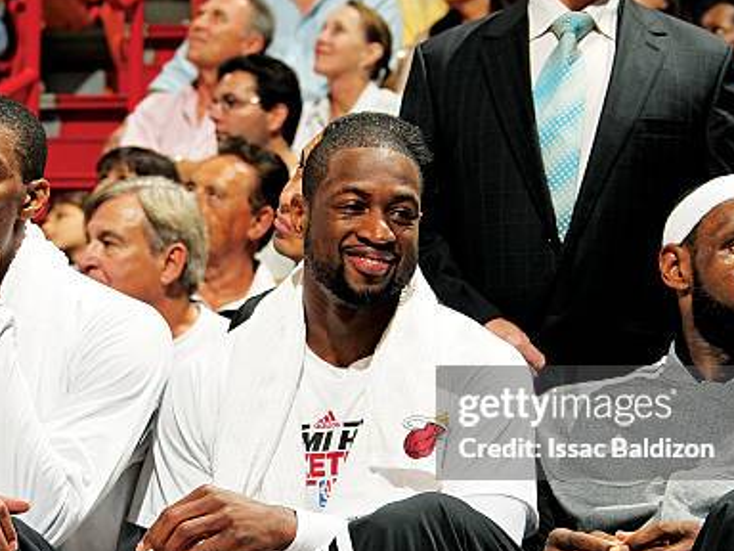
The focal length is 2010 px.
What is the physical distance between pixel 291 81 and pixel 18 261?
3030 mm

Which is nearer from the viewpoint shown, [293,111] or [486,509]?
[486,509]

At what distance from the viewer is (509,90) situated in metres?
4.75

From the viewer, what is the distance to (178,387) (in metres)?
4.34

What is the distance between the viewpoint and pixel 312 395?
429 centimetres

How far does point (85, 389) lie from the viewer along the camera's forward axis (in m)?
4.27

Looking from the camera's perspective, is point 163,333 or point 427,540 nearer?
point 427,540

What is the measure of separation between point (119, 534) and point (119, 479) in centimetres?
12

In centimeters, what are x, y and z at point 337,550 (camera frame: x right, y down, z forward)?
(-6, 51, 375)

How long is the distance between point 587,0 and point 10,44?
4198 millimetres

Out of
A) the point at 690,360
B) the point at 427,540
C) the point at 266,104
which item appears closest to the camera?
the point at 427,540

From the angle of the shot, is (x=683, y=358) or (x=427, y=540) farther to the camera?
(x=683, y=358)

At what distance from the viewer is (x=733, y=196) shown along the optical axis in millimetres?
4431

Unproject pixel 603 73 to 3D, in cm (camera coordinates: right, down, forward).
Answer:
(56, -48, 479)

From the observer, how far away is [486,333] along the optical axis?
4.27m

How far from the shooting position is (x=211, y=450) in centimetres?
425

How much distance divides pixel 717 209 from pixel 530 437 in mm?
693

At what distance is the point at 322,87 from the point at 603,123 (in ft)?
11.4

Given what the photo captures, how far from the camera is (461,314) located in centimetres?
436

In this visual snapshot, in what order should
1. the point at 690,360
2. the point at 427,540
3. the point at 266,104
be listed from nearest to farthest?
the point at 427,540
the point at 690,360
the point at 266,104

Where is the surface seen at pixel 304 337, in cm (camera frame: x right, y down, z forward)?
(-13, 13, 434)

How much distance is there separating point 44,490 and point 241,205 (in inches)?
101

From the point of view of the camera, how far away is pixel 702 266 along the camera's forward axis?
440 cm
